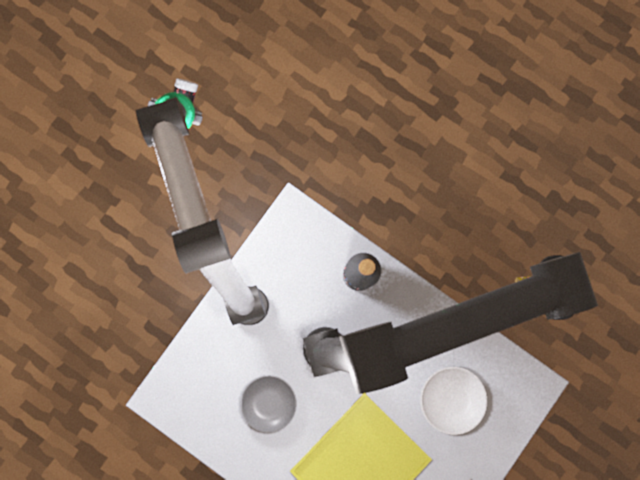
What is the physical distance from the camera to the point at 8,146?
2.629m

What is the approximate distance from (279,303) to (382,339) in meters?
0.724

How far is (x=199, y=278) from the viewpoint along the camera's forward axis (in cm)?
258.5

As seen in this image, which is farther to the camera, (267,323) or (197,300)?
(197,300)

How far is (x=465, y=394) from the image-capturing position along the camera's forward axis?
170.9cm

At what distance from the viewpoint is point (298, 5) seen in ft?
8.801

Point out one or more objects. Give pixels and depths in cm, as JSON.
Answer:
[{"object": "bottle", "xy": [362, 271], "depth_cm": 143.9}, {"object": "bowl", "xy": [453, 400], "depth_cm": 170.7}]

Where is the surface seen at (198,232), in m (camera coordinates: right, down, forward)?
(-0.192, -0.012, 1.174)

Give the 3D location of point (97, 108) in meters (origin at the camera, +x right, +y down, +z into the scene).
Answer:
(-0.792, -0.468, 2.644)

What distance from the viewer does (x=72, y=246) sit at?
2595 millimetres

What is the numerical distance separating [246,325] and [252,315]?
0.123 metres

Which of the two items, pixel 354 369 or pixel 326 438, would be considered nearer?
pixel 354 369

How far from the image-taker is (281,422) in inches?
66.61

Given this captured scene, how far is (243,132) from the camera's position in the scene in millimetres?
2636

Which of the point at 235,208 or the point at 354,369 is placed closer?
the point at 354,369

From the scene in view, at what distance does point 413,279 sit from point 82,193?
4.575 feet

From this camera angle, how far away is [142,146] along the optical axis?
103.56 inches

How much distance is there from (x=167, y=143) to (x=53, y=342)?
5.037 ft
